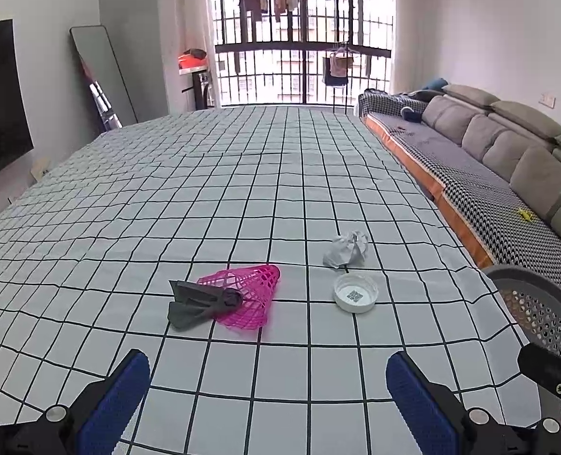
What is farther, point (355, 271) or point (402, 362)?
point (355, 271)

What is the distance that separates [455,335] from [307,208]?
0.800 feet

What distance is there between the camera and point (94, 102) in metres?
1.804

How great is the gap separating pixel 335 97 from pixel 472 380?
408.9cm

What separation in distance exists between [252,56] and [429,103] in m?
2.302

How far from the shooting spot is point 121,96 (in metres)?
2.004

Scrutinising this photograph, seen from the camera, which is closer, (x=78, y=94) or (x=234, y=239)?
(x=234, y=239)

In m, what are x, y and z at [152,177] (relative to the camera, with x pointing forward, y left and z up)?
(0.507, 0.233, 0.098)

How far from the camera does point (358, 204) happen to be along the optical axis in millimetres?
403

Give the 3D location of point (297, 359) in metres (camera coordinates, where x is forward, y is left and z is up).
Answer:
(0.203, -0.014, -0.097)

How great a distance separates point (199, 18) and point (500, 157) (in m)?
3.485

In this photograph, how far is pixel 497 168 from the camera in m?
1.470

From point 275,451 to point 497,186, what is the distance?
1680 mm

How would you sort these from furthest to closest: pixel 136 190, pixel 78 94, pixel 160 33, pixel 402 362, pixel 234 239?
pixel 160 33 → pixel 78 94 → pixel 136 190 → pixel 234 239 → pixel 402 362

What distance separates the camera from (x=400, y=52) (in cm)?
312.9

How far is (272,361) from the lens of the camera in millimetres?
201

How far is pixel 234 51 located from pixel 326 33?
1222 millimetres

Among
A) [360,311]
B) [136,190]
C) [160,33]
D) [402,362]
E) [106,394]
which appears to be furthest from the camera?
[160,33]

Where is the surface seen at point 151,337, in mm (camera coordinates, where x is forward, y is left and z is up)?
(217, 107, -88)

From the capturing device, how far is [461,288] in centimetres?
26.1

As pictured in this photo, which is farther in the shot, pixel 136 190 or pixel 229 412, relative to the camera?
pixel 136 190

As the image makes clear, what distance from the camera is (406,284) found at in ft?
0.886

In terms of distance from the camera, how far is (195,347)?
0.210 meters
